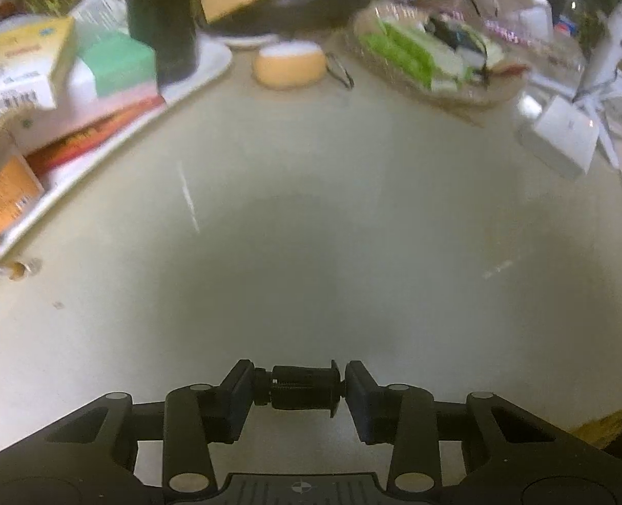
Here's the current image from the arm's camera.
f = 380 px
### Distance between the pale round table at x=304, y=228 and the spot at x=424, y=209 please
Answer in a sentence.
A straight line from the pale round table at x=304, y=228 to the spot at x=424, y=209 would be 92 mm long.

### The spot at x=424, y=209 — depth? Answer in a sentence.
The distance from the camera to the spot at x=424, y=209 comes out to 270 mm.

### Which is the closer of the two, the pale round table at x=304, y=228 or the spot at x=237, y=0? Answer in a sentence.
For the pale round table at x=304, y=228 versus the spot at x=237, y=0, closer to the camera is the pale round table at x=304, y=228.

### Camera-to-spot at x=434, y=279 range? Answer in a sentence.
The camera sees the spot at x=434, y=279 at a depth of 236 mm.

